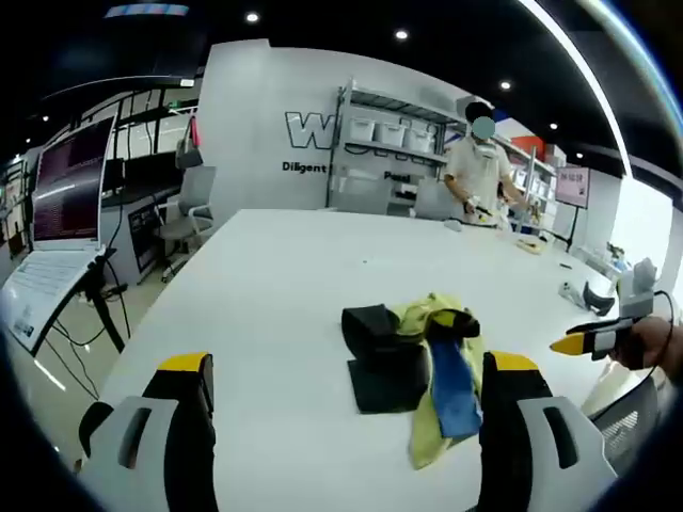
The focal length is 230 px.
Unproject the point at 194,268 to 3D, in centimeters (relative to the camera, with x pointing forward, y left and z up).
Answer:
(46.6, 37.5, -3.2)

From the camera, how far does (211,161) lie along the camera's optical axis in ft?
6.941

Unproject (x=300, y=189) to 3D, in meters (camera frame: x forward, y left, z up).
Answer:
(2.630, 0.567, 0.800)

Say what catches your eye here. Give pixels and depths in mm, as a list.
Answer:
- template (386, 384): 254 mm
- white worktop (278, 309): 385 mm

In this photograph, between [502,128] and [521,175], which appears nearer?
[521,175]

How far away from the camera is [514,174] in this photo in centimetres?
267.2

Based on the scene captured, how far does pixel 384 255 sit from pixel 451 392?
1.611ft

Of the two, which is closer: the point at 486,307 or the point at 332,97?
the point at 486,307

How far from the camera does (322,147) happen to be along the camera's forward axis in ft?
8.215

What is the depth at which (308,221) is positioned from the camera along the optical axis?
0.942 metres

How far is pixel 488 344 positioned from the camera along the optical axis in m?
0.337

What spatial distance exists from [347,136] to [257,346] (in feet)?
7.085

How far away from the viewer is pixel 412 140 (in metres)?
2.119

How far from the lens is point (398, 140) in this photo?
2.107 m

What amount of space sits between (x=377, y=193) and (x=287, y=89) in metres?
1.704

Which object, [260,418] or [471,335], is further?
[471,335]

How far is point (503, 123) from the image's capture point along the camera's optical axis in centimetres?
293.0

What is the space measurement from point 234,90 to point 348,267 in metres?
2.668
